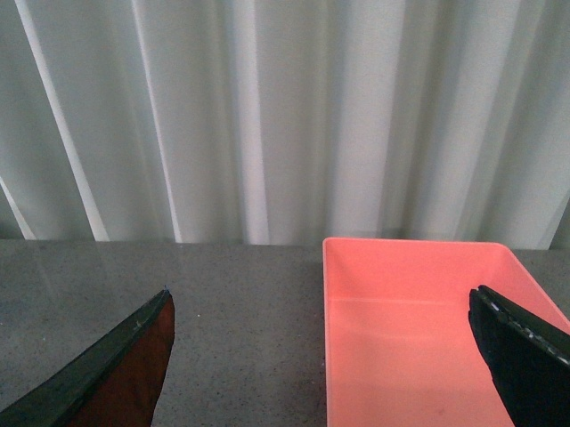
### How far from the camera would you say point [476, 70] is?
~48.7 cm

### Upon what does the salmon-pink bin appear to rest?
The salmon-pink bin appears to rest on a dark grey surface.

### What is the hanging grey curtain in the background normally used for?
A curtain is normally used to screen off an area or block light.

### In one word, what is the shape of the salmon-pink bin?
Rectangular

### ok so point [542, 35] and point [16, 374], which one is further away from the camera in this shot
Point [542, 35]

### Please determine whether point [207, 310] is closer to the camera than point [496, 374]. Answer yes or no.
No

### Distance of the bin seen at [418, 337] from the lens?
~45.7 cm

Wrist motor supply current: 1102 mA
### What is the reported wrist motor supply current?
1102 mA

